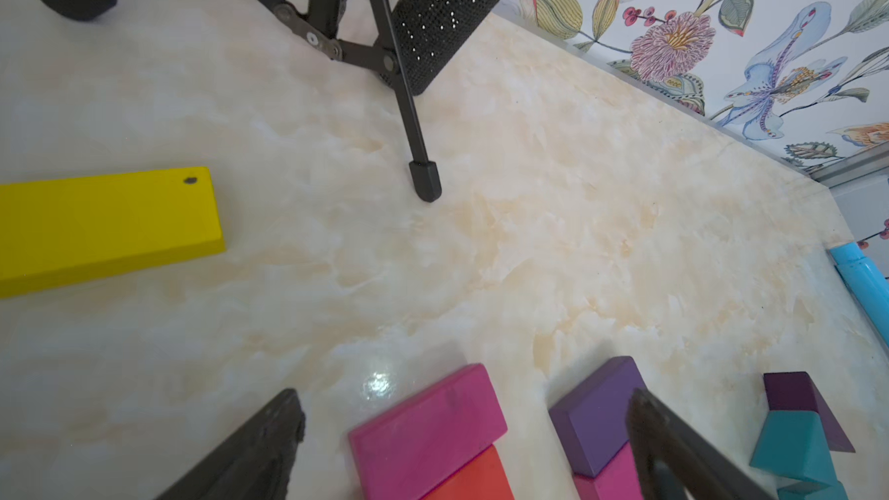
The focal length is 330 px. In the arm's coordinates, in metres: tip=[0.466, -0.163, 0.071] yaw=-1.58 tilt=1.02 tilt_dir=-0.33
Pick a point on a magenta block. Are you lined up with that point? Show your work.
Magenta block: pixel (413, 446)
Where the gripper would land, going straight down: (412, 408)
Gap right in the picture ≈ 0.001 m
Gap up in the picture ≈ -0.012 m
Picture right, in the arm's axes = (cos(yaw), sin(yaw)) = (cos(-1.58), sin(-1.58)) = (-0.009, -1.000)
Picture up, in the arm's axes = (-sin(yaw), cos(yaw)) = (1.000, -0.009)
Move = gap right · picture right + gap up · picture up = 0.001 · (-0.009, -1.000) + (-0.012) · (1.000, -0.009) = (-0.012, -0.001) m
Target = tip + move = (0.466, -0.163) + (-0.012, -0.001) = (0.454, -0.164) m
Length of the move = √((-0.012)² + (-0.001)²) = 0.012 m
Lined up (within 0.02 m)? 0.012 < 0.02, so yes
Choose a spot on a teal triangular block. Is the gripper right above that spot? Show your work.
Teal triangular block: pixel (793, 454)
Where the gripper would land, going straight down: (412, 408)
Gap right in the picture ≈ 0.259 m
Gap up in the picture ≈ -0.028 m
Picture right, in the arm's axes = (cos(yaw), sin(yaw)) = (cos(-1.58), sin(-1.58)) = (-0.009, -1.000)
Picture up, in the arm's axes = (-sin(yaw), cos(yaw)) = (1.000, -0.009)
Move = gap right · picture right + gap up · picture up = 0.259 · (-0.009, -1.000) + (-0.028) · (1.000, -0.009) = (-0.030, -0.259) m
Target = tip + move = (0.466, -0.163) + (-0.030, -0.259) = (0.436, -0.422) m
Length of the move = √((-0.030)² + (-0.259)²) = 0.261 m
Lined up (within 0.02 m)? 0.261 ≥ 0.02, so no
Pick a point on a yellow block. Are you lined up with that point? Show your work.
Yellow block: pixel (82, 229)
Where the gripper would land, going straight down: (412, 408)
Gap right in the picture ≈ -0.114 m
Gap up in the picture ≈ 0.048 m
Picture right, in the arm's axes = (cos(yaw), sin(yaw)) = (cos(-1.58), sin(-1.58)) = (-0.009, -1.000)
Picture up, in the arm's axes = (-sin(yaw), cos(yaw)) = (1.000, -0.009)
Move = gap right · picture right + gap up · picture up = -0.114 · (-0.009, -1.000) + 0.048 · (1.000, -0.009) = (0.049, 0.114) m
Target = tip + move = (0.466, -0.163) + (0.049, 0.114) = (0.515, -0.049) m
Length of the move = √(0.049² + 0.114²) = 0.124 m
Lined up (within 0.02 m)? 0.124 ≥ 0.02, so no
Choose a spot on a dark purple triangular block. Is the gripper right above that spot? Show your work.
Dark purple triangular block: pixel (793, 392)
Where the gripper would land, going straight down: (412, 408)
Gap right in the picture ≈ 0.299 m
Gap up in the picture ≈ 0.007 m
Picture right, in the arm's axes = (cos(yaw), sin(yaw)) = (cos(-1.58), sin(-1.58)) = (-0.009, -1.000)
Picture up, in the arm's axes = (-sin(yaw), cos(yaw)) = (1.000, -0.009)
Move = gap right · picture right + gap up · picture up = 0.299 · (-0.009, -1.000) + 0.007 · (1.000, -0.009) = (0.004, -0.299) m
Target = tip + move = (0.466, -0.163) + (0.004, -0.299) = (0.470, -0.462) m
Length of the move = √(0.004² + (-0.299)²) = 0.299 m
Lined up (within 0.02 m)? 0.299 ≥ 0.02, so no
